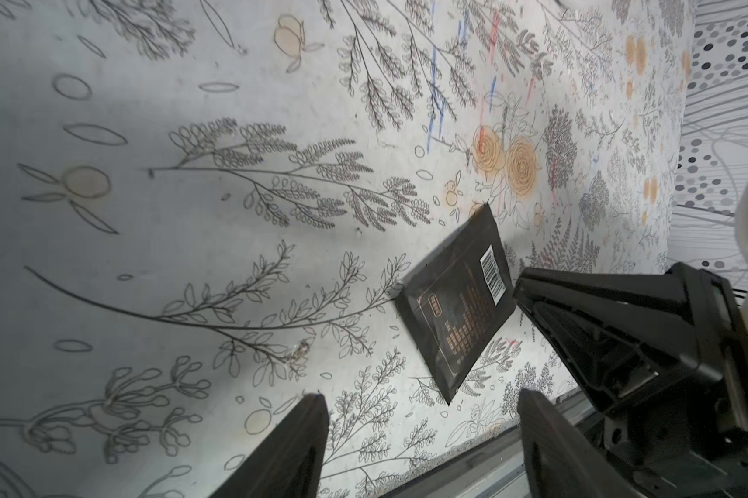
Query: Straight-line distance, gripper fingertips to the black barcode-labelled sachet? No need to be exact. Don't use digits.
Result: twelve centimetres
